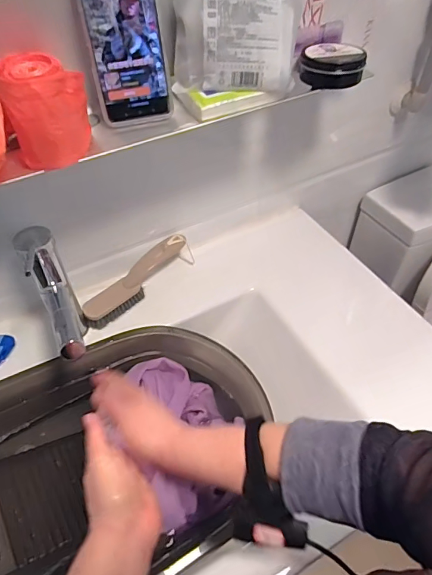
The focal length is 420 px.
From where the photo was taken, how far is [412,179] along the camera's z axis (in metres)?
0.954

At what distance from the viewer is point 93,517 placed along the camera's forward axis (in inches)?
14.40

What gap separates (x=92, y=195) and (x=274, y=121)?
323 mm

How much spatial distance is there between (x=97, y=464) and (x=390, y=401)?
0.563 m

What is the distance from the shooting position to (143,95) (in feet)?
1.561

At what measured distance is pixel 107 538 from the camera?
1.141 ft

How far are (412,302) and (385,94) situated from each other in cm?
45.1

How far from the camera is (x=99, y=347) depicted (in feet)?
2.097

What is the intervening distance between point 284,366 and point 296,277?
0.240m

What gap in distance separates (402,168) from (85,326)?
0.770 m

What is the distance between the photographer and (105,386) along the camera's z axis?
0.486 meters

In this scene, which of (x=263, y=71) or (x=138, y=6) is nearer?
(x=138, y=6)

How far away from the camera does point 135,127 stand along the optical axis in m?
0.494

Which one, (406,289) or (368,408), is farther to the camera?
(406,289)

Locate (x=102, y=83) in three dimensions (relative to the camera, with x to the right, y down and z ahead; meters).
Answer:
(-0.124, -0.223, 0.459)

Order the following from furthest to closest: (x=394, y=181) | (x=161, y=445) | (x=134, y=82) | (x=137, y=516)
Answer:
(x=394, y=181)
(x=134, y=82)
(x=161, y=445)
(x=137, y=516)

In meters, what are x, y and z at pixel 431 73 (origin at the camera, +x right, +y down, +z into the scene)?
(0.390, -0.387, 0.760)

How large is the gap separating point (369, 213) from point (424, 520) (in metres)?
0.793

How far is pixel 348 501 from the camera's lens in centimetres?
32.8

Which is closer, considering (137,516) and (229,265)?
(137,516)

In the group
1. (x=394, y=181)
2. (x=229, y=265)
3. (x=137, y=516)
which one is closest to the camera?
(x=137, y=516)

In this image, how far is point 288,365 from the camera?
25.84 inches

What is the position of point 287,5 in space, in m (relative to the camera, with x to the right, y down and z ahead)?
(0.081, -0.319, 0.474)
